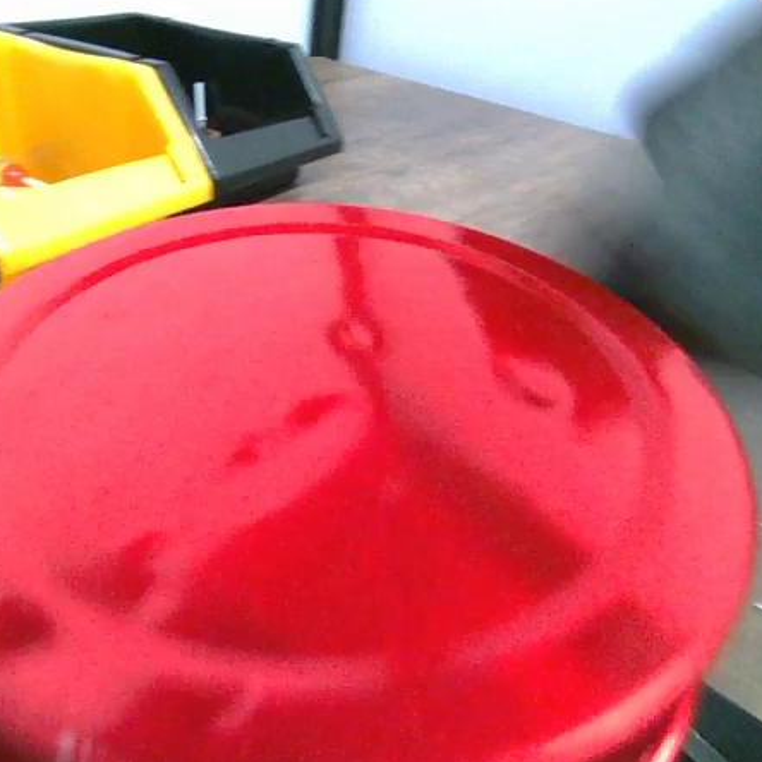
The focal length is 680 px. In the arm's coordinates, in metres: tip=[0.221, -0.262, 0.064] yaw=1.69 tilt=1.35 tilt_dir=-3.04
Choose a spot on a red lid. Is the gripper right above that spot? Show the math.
Red lid: pixel (273, 496)
Going straight down, the gripper lands at: (301, 636)
Offset right in the picture ≈ -0.007 m
Offset up in the picture ≈ -0.020 m, ignoring height (the point only appears above the landing spot because of the viewpoint)
Picture right, in the arm's axes = (cos(yaw), sin(yaw)) = (cos(1.69), sin(1.69)) = (-0.119, 0.993)
Picture up, in the arm's axes = (-sin(yaw), cos(yaw)) = (-0.993, -0.119)
Move = offset right × picture right + offset up × picture up = -0.007 × (-0.119, 0.993) + (-0.020) × (-0.993, -0.119) = (0.021, -0.005) m
Target = tip + move = (0.221, -0.262) + (0.021, -0.005) = (0.242, -0.267) m
Distance to move = √(0.021² + (-0.005)²) = 0.022 m
Lined up (within 0.02 m)? 0.022 ≥ 0.02, so no
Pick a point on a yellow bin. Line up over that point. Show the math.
Yellow bin: pixel (93, 127)
Going straight down, the gripper lands at: (301, 636)
Offset right in the picture ≈ -0.107 m
Offset up in the picture ≈ 0.316 m
Picture right, in the arm's axes = (cos(yaw), sin(yaw)) = (cos(1.69), sin(1.69)) = (-0.119, 0.993)
Picture up, in the arm's axes = (-sin(yaw), cos(yaw)) = (-0.993, -0.119)
Move = offset right × picture right + offset up × picture up = -0.107 × (-0.119, 0.993) + 0.316 × (-0.993, -0.119) = (-0.301, -0.144) m
Target = tip + move = (0.221, -0.262) + (-0.301, -0.144) = (-0.080, -0.406) m
Distance to move = √((-0.301)² + (-0.144)²) = 0.334 m
Lined up already (within 0.02 m)? 0.334 ≥ 0.02, so no
